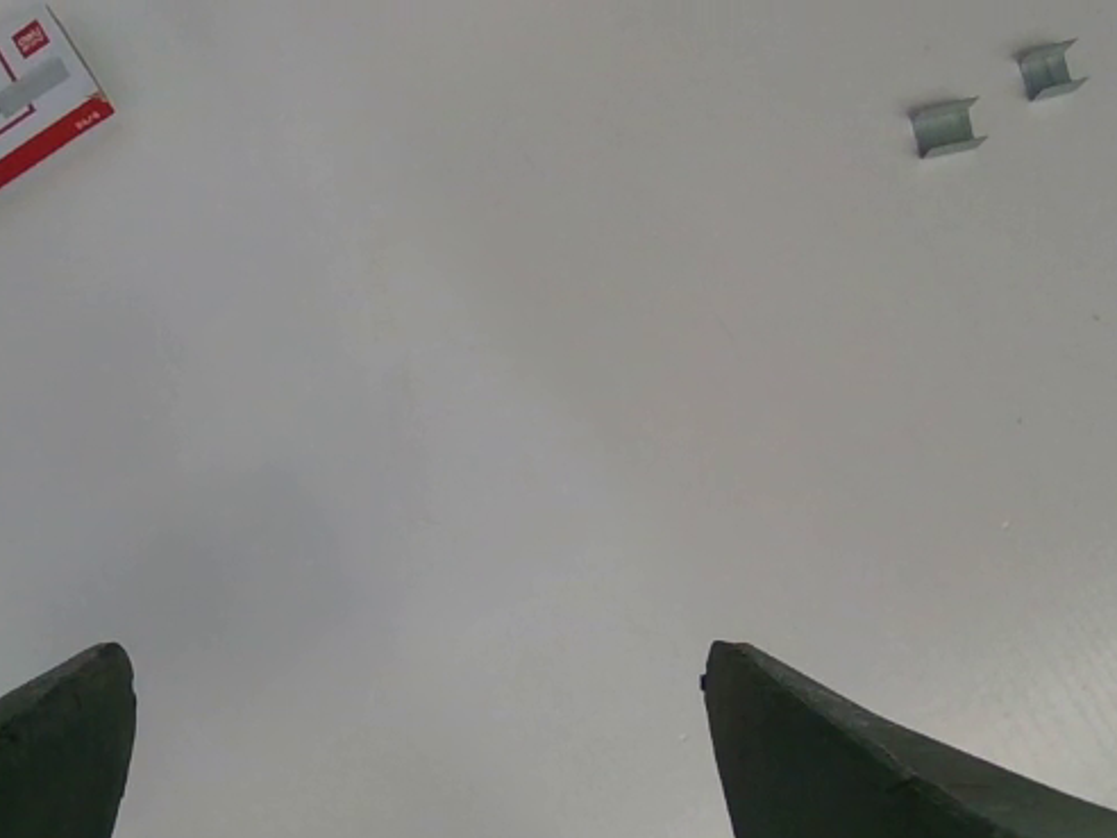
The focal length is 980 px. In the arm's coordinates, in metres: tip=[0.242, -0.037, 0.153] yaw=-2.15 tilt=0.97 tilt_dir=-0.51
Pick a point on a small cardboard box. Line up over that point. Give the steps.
Small cardboard box: at (12, 101)
Where the gripper would land: (474, 649)
Gap right in the picture ≈ -0.142 m
Gap up in the picture ≈ 0.171 m
Picture right, in the arm's axes = (cos(yaw), sin(yaw)) = (cos(-2.15), sin(-2.15)) = (-0.547, -0.837)
Picture up, in the arm's axes = (-sin(yaw), cos(yaw)) = (0.837, -0.547)
Move = gap right · picture right + gap up · picture up = -0.142 · (-0.547, -0.837) + 0.171 · (0.837, -0.547) = (0.221, 0.025) m
Target = tip + move = (0.242, -0.037) + (0.221, 0.025) = (0.463, -0.012) m
Distance to move = √(0.221² + 0.025²) = 0.222 m
Lined up to begin with (within 0.02 m)? 0.222 ≥ 0.02, so no
